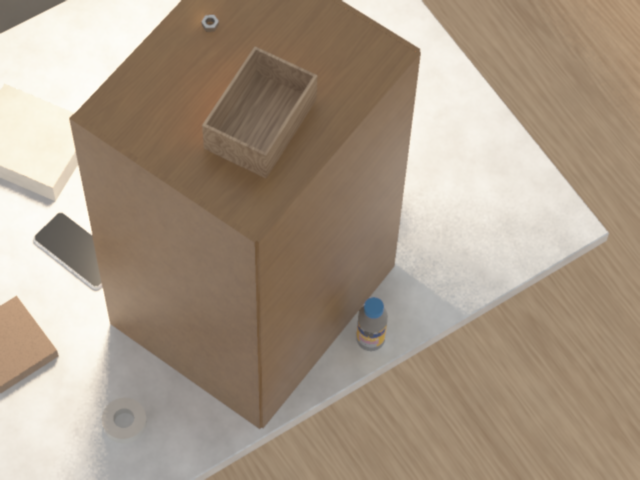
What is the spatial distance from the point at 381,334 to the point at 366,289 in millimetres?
83

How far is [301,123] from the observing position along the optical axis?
2.31 meters

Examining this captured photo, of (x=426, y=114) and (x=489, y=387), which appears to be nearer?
(x=426, y=114)

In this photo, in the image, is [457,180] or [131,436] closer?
[131,436]

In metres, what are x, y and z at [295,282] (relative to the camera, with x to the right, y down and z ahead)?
(-0.033, 0.058, 2.467)

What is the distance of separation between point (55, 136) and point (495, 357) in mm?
1070

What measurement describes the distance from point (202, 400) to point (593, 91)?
142.8 centimetres

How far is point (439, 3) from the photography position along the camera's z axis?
3959 mm

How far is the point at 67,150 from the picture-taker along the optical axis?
294.3 centimetres

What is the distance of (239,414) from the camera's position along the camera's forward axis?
278.2 centimetres

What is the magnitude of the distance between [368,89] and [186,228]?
295 mm

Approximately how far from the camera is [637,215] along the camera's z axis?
3.73 m

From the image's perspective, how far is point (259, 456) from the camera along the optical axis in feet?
11.37

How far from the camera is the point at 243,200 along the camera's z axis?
88.68 inches

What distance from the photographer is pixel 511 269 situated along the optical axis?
9.548 ft

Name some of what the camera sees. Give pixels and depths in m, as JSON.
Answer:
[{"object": "phone", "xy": [70, 247], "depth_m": 2.904}, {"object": "bottle", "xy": [372, 325], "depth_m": 2.762}]

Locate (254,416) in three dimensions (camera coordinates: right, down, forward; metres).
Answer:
(-0.099, 0.267, 2.743)
